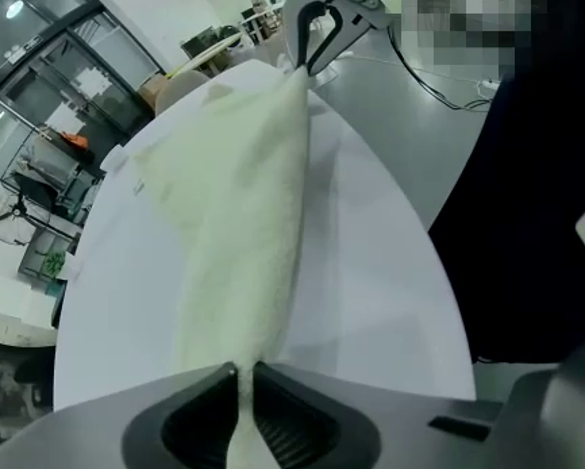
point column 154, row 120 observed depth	0.580 metres
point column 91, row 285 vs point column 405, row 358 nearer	Point column 405, row 358
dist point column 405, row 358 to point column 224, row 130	0.384 metres
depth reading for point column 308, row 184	0.221 metres
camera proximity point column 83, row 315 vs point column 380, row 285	Point column 380, row 285
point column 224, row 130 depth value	0.325 metres
